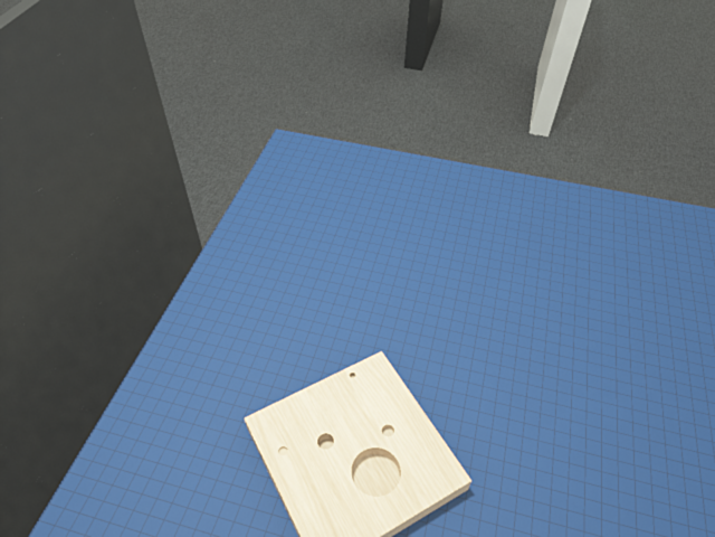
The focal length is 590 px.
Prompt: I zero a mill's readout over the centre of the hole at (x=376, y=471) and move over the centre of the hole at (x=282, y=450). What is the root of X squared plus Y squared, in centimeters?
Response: 10 centimetres

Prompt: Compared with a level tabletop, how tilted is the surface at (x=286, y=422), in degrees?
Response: 0°

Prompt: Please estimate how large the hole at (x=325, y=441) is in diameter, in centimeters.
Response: 2 centimetres

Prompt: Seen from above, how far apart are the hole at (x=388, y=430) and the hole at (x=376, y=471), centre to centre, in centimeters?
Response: 5 centimetres

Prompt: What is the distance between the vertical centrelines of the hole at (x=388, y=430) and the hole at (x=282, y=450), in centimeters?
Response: 11 centimetres

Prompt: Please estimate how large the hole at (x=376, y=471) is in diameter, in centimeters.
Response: 5 centimetres

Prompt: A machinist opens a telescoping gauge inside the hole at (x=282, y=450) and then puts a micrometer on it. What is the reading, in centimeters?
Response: 1 centimetre

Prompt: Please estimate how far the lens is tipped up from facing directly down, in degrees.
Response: 41°

